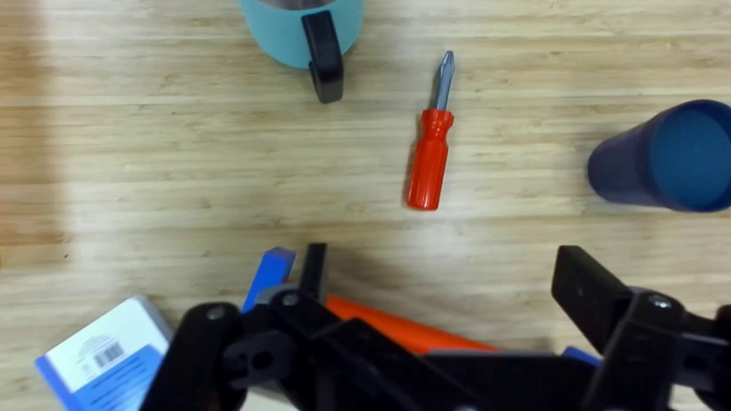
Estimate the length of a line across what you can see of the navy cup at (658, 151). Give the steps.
Real span ≈ 6.2 cm
Edges: (658, 113), (658, 206)
Span in the image = 206 - 113 = 93 px
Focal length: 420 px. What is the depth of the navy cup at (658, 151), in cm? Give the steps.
Depth = focal length · real span / span in the image = 420 · 6.2 / 93 = 28.0 cm
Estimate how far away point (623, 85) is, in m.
0.35
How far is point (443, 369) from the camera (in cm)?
8.8
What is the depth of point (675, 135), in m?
0.28
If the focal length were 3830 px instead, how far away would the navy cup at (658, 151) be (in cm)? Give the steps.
Depth = focal length · real span / span in the image = 3830 · 6.2 / 93 = 255.3 cm
